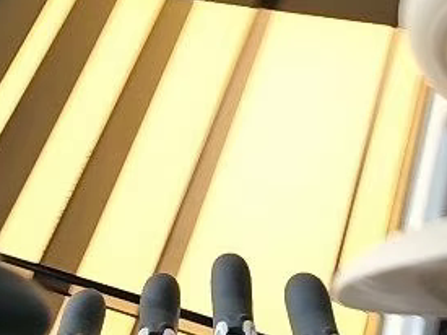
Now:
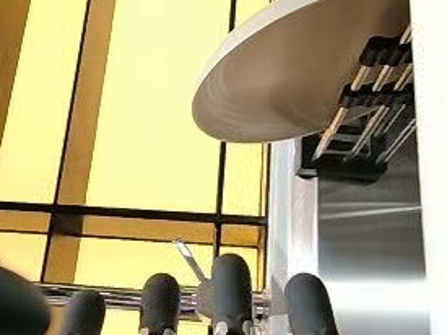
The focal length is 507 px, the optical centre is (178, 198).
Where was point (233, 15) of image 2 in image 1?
[371, 133]
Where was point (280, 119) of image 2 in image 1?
[427, 300]
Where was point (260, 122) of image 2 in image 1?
[403, 300]
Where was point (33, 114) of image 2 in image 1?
[140, 188]
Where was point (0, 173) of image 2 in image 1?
[96, 240]
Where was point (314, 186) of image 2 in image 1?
out of view
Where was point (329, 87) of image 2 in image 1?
out of view
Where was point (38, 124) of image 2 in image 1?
[142, 198]
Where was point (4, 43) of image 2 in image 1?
[128, 112]
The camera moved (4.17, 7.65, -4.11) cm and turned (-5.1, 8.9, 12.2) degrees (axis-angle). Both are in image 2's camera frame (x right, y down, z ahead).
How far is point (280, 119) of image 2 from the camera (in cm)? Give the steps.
Match in image 1: (427, 300)
Lens distortion: small
Corrected for the turn = (427, 300) rotated by (5.1, -8.9, -12.2) degrees = (344, 206)
Parallax in y = 206 - 119 = 87 px
Pixels from centre = 206 - 198 = 8 px
Depth = (focal length · move down - pixels from centre · move ahead) / parallax = (507 · 7.65 - 8 · (-4.11)) / 87 = (3878.55 - (-32.88)) / 87 = 3911.43 / 87 = 45.0 cm
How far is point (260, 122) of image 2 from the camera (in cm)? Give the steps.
Match in image 1: (403, 300)
Lens distortion: small
Corrected for the turn = (403, 300) rotated by (5.1, -8.9, -12.2) degrees = (323, 211)
Parallax in y = 211 - 122 = 89 px
Pixels from centre = 211 - 198 = 13 px
Depth = (focal length · move down - pixels from centre · move ahead) / parallax = (507 · 7.65 - 13 · (-4.11)) / 89 = (3878.55 - (-53.43)) / 89 = 3931.98 / 89 = 44.2 cm
